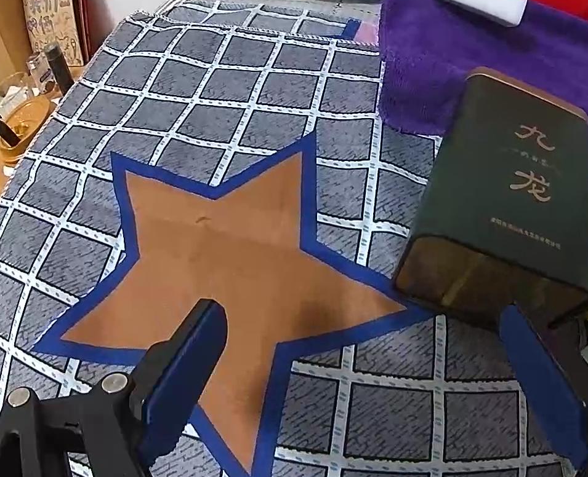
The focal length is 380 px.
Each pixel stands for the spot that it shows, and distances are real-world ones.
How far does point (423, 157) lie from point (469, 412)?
14.9cm

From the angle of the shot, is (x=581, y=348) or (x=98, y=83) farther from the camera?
(x=98, y=83)

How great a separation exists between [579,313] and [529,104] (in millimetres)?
109

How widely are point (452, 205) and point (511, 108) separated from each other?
7.5cm

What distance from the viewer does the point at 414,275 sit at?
0.15 metres

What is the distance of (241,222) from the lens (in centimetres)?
19.6

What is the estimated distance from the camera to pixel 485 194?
0.425ft

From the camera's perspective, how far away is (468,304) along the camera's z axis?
0.507 feet

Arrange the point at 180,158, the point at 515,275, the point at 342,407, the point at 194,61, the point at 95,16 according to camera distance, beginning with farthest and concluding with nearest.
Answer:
the point at 95,16 → the point at 194,61 → the point at 180,158 → the point at 342,407 → the point at 515,275

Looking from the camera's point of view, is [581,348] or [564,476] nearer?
[564,476]

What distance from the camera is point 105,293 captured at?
0.580 feet

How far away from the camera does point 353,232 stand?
19.3 cm

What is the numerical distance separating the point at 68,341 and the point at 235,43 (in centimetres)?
24.2

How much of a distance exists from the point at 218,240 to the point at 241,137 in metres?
0.07

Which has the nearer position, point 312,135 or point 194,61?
point 312,135

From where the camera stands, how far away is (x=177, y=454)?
0.464ft

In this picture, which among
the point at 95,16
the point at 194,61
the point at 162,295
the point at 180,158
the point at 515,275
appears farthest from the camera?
the point at 95,16

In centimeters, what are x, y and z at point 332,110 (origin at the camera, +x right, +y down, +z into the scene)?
(2.4, -8.3, 23.6)

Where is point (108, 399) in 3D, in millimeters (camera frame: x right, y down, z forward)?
(-43, 36, 72)

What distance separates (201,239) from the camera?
19.1 centimetres

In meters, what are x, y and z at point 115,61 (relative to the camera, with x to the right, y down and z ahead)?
(-0.153, -0.137, 0.262)

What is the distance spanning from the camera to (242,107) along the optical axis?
240 mm

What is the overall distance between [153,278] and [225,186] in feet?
0.21
